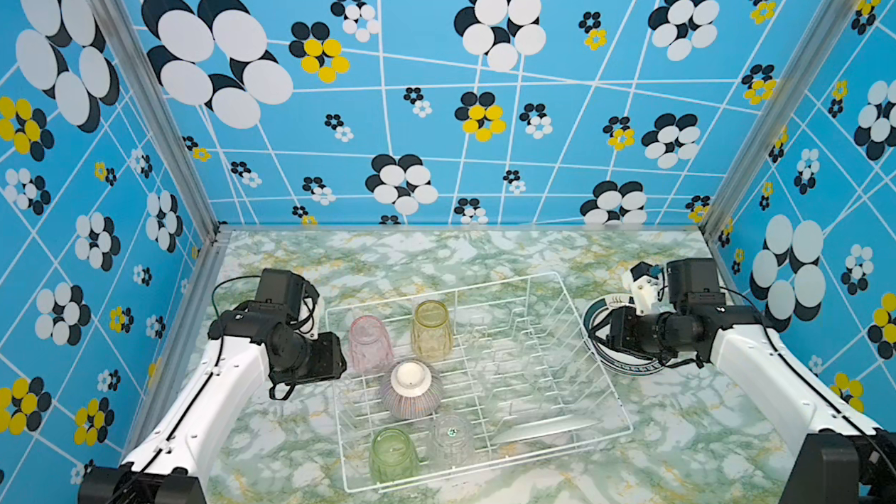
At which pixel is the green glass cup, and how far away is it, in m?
(392, 453), 0.787 m
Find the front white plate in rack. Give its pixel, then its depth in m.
(543, 429), 0.762 m
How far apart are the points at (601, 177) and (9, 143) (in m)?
1.046
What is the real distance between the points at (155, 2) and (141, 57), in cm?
10.6
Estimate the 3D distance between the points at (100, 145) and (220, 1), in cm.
31.3
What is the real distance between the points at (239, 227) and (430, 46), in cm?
63.0
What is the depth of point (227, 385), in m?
0.523
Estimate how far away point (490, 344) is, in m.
1.029
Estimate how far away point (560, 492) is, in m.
0.850
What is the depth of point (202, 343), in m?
1.038
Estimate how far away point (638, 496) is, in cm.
84.8
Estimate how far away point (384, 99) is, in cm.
102.2
